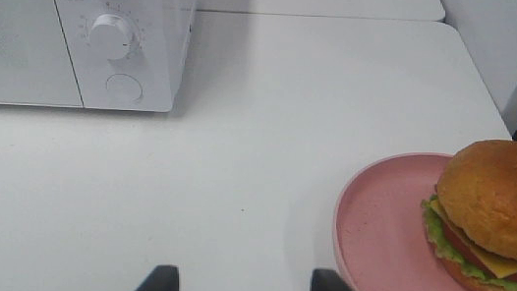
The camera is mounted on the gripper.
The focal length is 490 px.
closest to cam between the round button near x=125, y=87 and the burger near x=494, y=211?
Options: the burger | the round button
the burger
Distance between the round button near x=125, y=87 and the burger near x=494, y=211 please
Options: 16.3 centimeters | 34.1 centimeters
34.1 centimeters
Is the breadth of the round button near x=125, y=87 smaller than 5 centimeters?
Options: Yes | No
Yes
